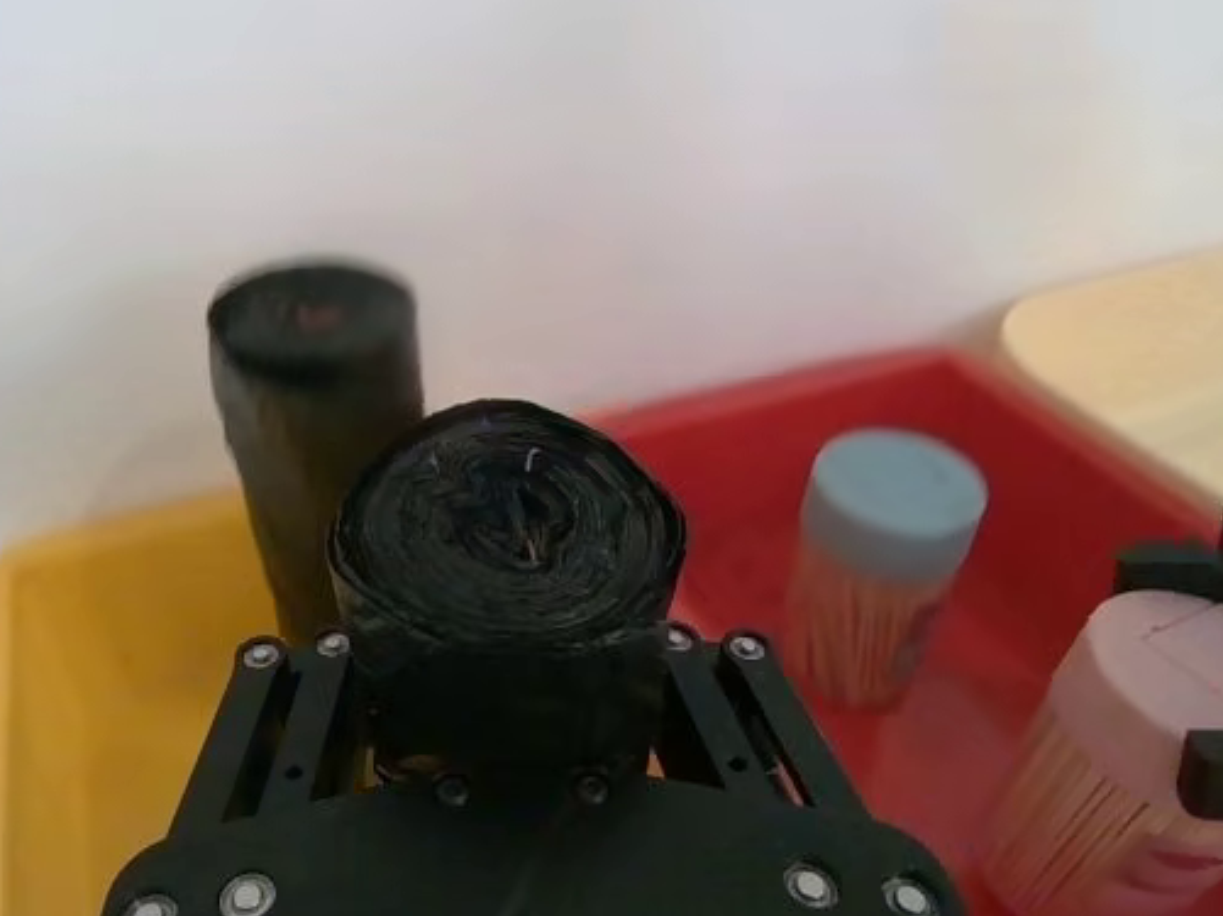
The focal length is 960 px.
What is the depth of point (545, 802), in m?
0.115
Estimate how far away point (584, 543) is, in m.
0.130
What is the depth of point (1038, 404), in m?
0.361
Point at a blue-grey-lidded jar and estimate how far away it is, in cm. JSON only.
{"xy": [897, 499], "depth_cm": 29.5}
